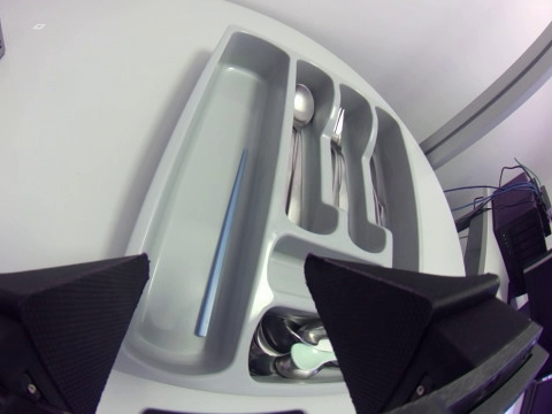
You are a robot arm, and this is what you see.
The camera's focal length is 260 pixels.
**Check whether the slim bluish strip at (223,247) lies at a greater depth than the spot at pixel (225,75). Return a boolean.**
false

**The spot at pixel (276,25) or the spot at pixel (411,99), farther from camera?**
spot at pixel (411,99)

**Distance from the spot at pixel (411,99) to the slim bluish strip at (223,247), in meters? Number only.**
0.729

**Would you say the spot at pixel (176,219) is behind the spot at pixel (148,389), depth-wise, from the camera's view? Return a boolean.**
true

**which of the spot at pixel (73,12) and the spot at pixel (298,338) does the camera see from farther away**
spot at pixel (73,12)

